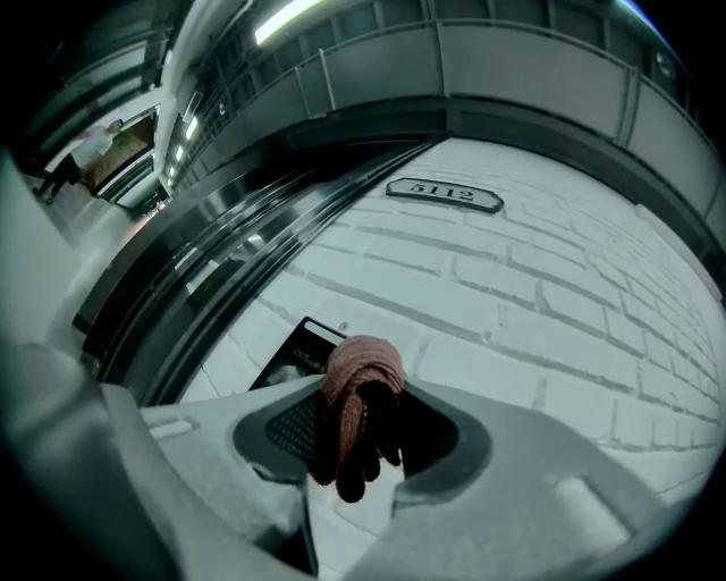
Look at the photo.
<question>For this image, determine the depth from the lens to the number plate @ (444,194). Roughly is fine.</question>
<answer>33 centimetres</answer>
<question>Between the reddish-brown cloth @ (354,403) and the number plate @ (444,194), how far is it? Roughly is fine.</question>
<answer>41 centimetres</answer>
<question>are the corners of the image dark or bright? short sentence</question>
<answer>The corners of the image are dark.</answer>
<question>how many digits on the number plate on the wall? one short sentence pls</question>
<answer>The number plate has four digits.</answer>
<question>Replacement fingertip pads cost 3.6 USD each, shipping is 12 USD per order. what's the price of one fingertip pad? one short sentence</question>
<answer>One fingertip pad costs 3.6 USD.</answer>
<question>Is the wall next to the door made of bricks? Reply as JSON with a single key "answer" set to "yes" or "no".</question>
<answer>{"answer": "yes"}</answer>
